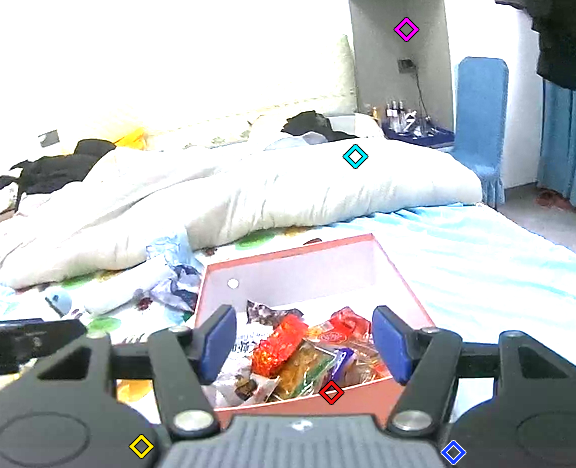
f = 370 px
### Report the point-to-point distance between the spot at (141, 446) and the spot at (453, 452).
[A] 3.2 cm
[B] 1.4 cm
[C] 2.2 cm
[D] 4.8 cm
D

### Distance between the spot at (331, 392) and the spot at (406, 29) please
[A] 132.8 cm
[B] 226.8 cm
B

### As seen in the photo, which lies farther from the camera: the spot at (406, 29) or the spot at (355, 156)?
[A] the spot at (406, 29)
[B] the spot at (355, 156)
A

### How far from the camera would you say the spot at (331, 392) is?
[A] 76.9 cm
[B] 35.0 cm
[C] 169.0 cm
B

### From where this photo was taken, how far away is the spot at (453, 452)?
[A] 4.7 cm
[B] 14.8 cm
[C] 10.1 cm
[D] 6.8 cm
A

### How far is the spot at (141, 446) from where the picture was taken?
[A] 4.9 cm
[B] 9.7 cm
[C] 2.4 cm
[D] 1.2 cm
A

